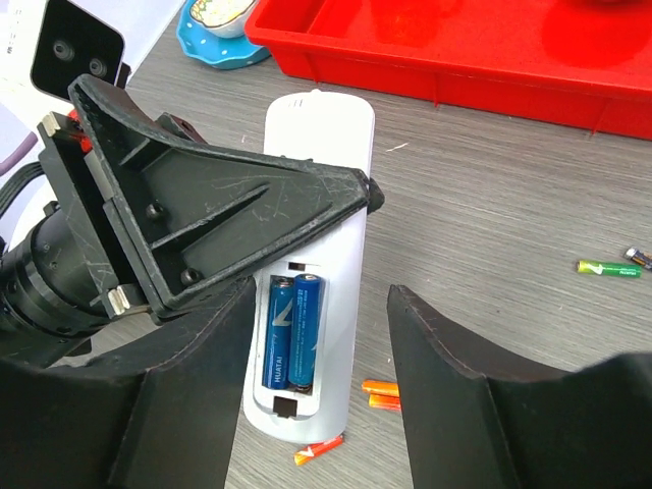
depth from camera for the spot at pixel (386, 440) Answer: Roughly 31.5 cm from the viewpoint.
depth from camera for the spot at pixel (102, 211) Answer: Roughly 15.5 cm from the viewpoint.
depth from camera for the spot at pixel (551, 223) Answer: Roughly 34.1 cm from the viewpoint.
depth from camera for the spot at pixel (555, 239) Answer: Roughly 33.6 cm from the viewpoint.
